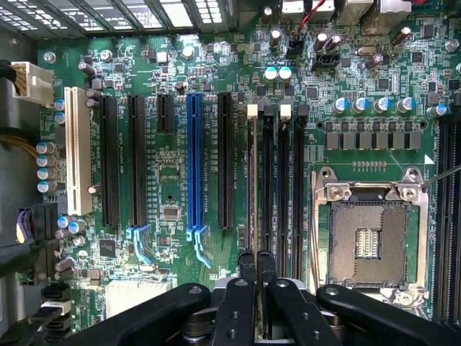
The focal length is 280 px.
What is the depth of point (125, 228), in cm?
20.4
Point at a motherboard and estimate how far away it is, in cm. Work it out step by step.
Position in the image: (220, 144)
Opposite edges: (43, 176), (437, 161)
Apparent size = √((437 − 43)² + (176 − 161)²) = 394 px
Actual size ≈ 26.8 cm
Distance = focal length × actual size / apparent size = 280 × 26.8 / 394 = 19.0 cm
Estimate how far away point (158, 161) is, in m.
0.199
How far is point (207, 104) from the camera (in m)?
0.194
